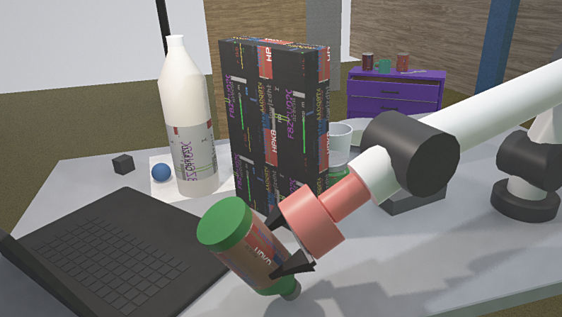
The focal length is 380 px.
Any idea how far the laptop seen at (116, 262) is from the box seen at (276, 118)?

0.335 metres

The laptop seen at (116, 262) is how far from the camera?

0.600 metres

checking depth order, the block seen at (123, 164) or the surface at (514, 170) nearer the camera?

the surface at (514, 170)

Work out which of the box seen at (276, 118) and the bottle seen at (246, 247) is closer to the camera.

the bottle

